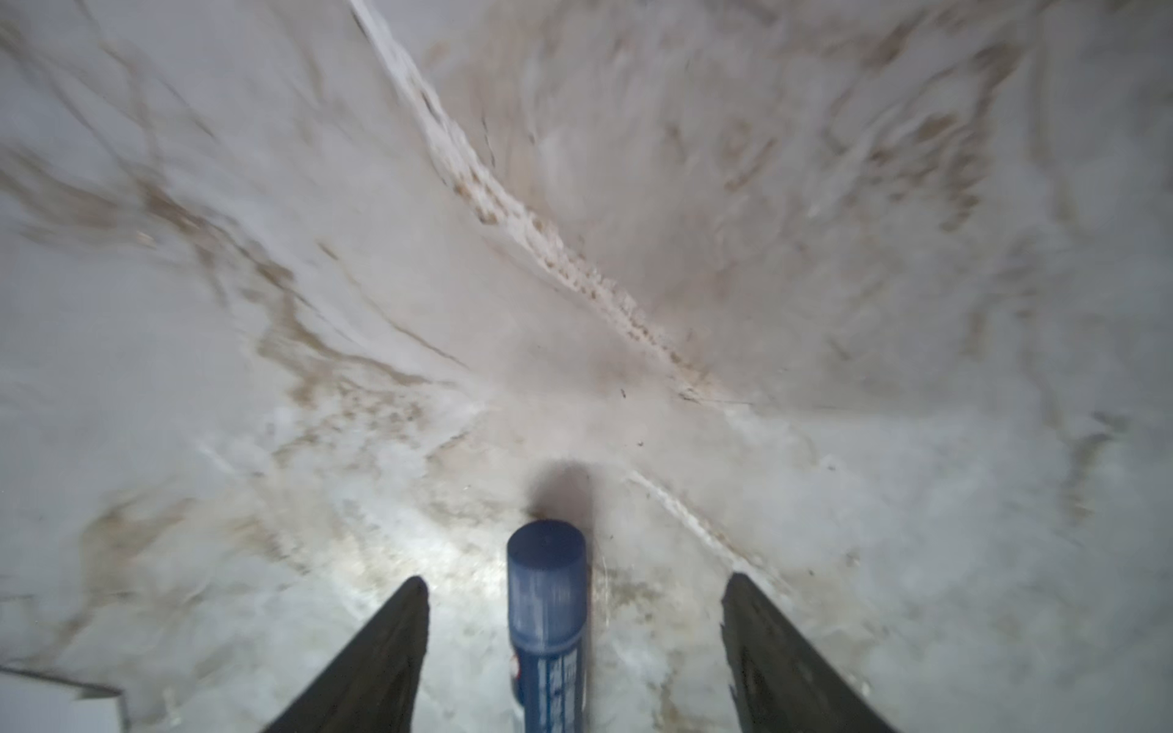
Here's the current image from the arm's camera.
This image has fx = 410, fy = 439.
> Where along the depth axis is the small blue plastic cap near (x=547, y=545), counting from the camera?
approx. 0.127 metres
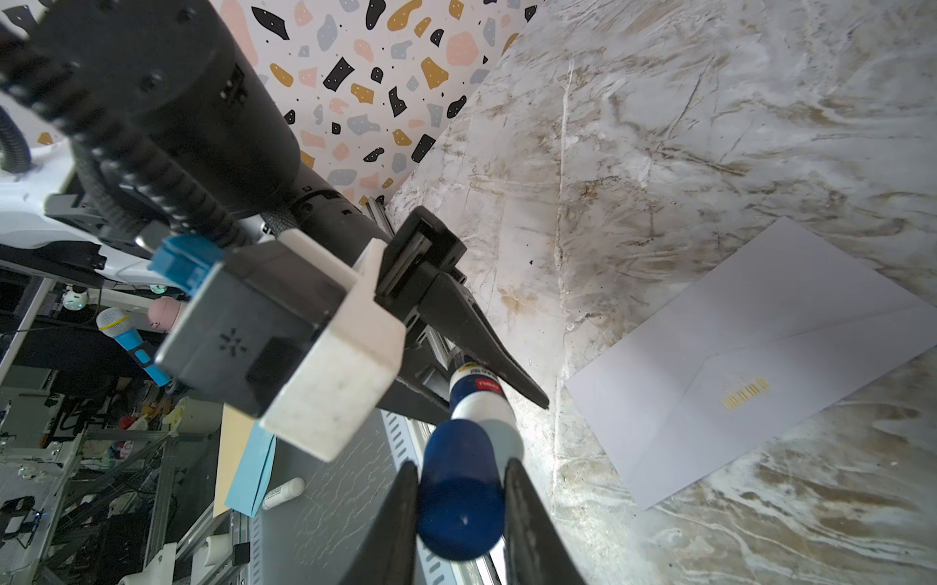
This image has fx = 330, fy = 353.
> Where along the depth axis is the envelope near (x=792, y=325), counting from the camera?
approx. 0.238 metres
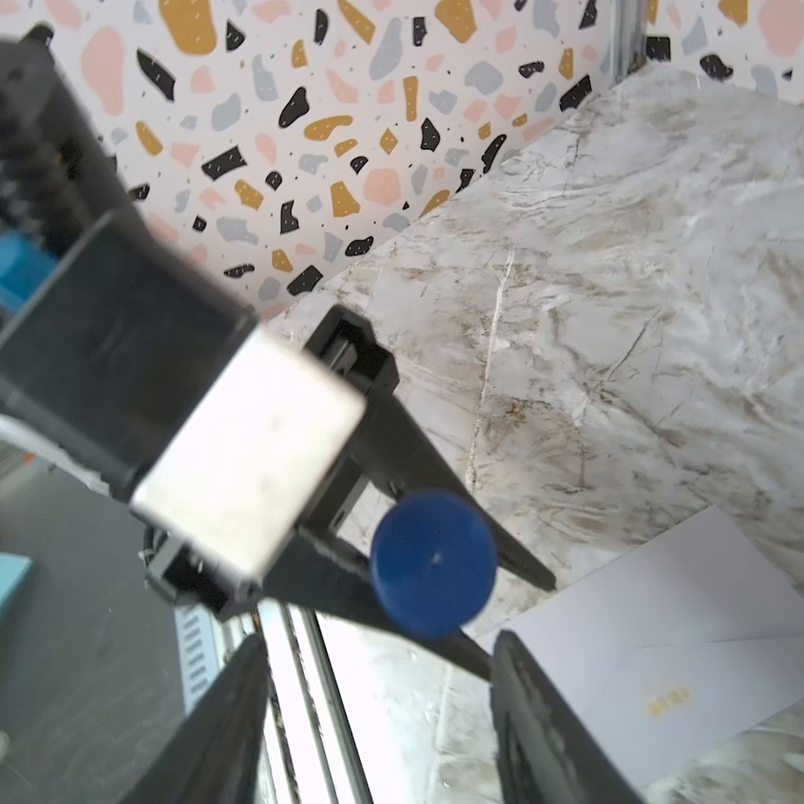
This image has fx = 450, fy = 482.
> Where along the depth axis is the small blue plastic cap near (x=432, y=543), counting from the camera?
approx. 0.088 metres
